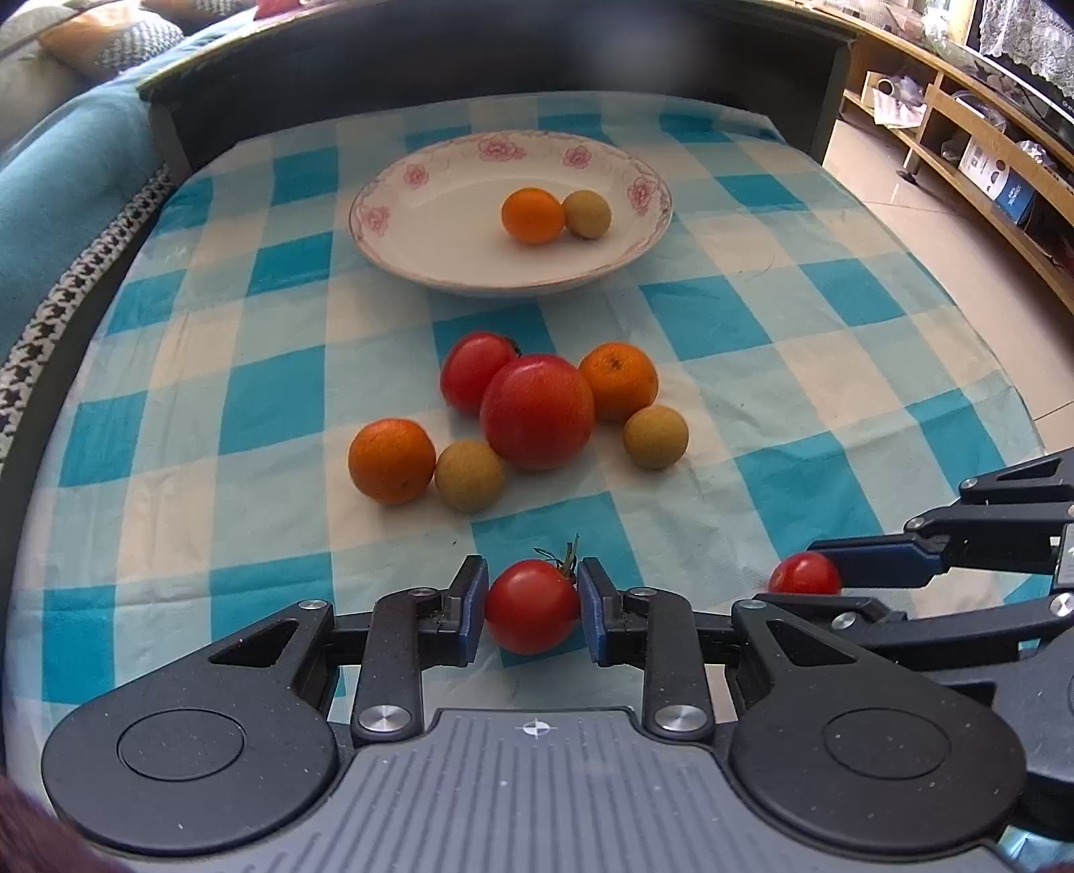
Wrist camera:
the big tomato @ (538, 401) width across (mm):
41
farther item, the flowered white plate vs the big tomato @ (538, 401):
flowered white plate
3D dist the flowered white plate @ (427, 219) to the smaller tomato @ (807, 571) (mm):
274
